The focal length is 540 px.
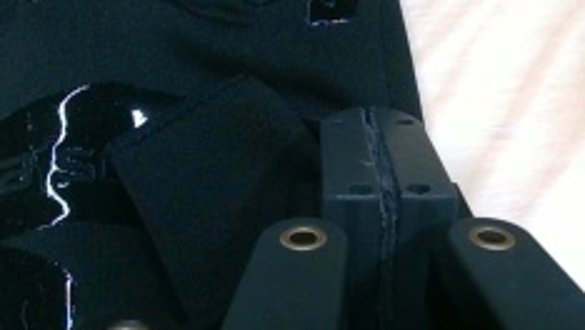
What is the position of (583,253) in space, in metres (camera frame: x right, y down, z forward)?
(0.062, 0.019, 0.111)

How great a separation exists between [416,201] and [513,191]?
0.04 m

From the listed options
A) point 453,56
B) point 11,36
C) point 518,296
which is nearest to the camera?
point 518,296

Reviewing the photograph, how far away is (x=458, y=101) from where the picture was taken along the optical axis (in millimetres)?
123

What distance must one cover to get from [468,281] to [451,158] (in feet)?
0.18

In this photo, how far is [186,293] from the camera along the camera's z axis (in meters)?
0.09

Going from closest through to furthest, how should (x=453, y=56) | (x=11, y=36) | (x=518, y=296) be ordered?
(x=518, y=296) → (x=11, y=36) → (x=453, y=56)

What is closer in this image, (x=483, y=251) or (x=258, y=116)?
(x=483, y=251)

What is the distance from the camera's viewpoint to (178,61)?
0.11 m

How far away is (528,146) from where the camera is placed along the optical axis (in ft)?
0.39

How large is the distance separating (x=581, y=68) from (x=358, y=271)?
0.276 feet

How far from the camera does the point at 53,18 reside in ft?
0.35

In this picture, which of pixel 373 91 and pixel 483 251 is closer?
pixel 483 251

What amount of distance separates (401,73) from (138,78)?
5.2 cm

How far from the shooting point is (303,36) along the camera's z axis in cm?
11.4

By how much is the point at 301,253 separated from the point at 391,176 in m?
0.02

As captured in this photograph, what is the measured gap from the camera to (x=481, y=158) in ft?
0.39

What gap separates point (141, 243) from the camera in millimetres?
96

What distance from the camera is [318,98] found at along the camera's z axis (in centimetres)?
11.0

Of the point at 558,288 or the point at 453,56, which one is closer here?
the point at 558,288

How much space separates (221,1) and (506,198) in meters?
0.07

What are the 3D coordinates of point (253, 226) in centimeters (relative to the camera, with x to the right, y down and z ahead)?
(-0.7, 1.1, 9.8)

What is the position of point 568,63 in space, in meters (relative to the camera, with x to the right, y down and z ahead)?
(0.068, -0.025, 0.128)
